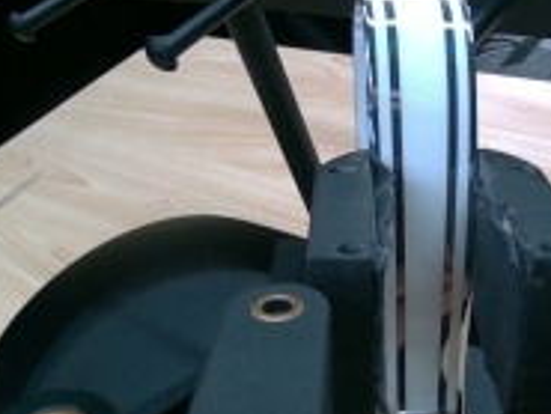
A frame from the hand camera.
Query: Point to an upright white striped strap. Format: JSON
Result: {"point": [415, 186]}
Query: Which of these is closer to the viewer: point <19, 58> or point <430, 69>? Format: JSON
Result: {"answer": "point <430, 69>"}
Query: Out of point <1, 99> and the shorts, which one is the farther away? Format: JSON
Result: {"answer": null}
